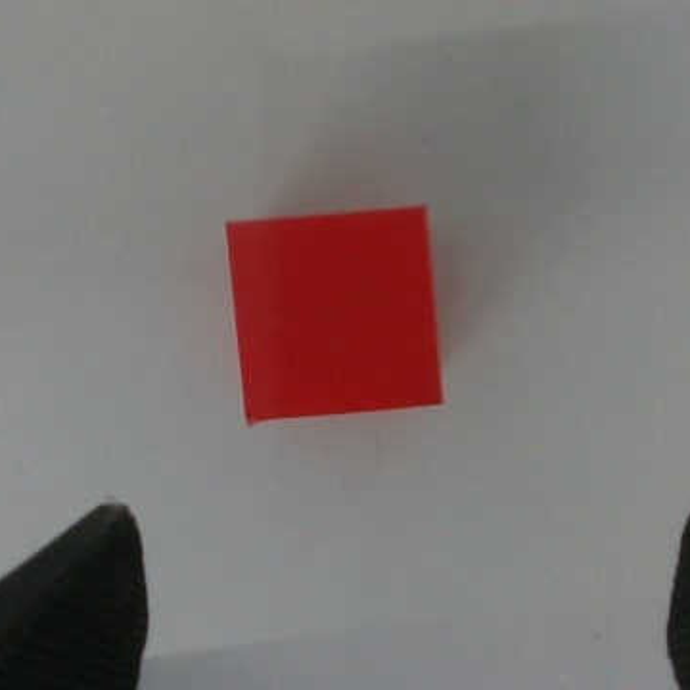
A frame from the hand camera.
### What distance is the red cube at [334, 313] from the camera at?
The red cube at [334, 313] sits about 212 millimetres away.

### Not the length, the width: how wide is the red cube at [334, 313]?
48 millimetres or so.

